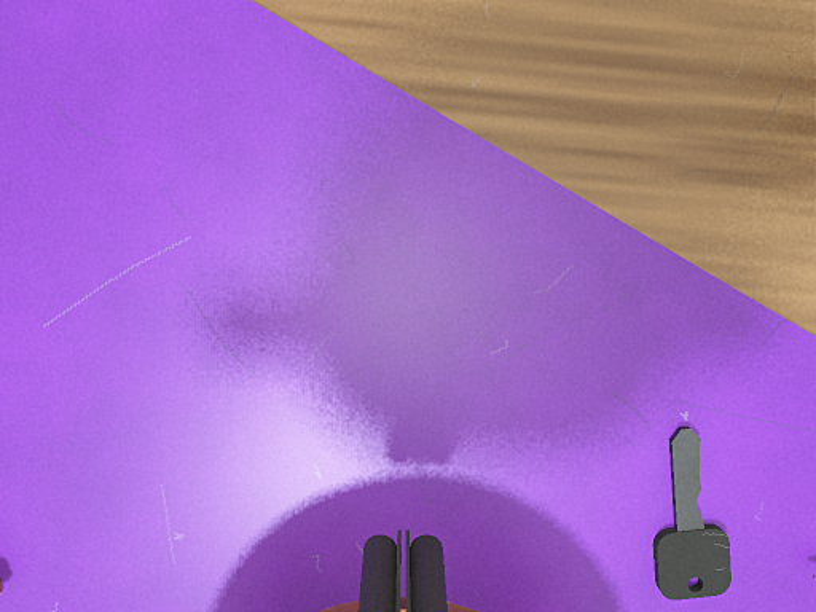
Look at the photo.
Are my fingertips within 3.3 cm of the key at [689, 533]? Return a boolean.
false

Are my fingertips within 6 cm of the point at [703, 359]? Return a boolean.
false

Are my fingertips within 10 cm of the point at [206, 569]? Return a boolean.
true

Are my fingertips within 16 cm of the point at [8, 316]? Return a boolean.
true

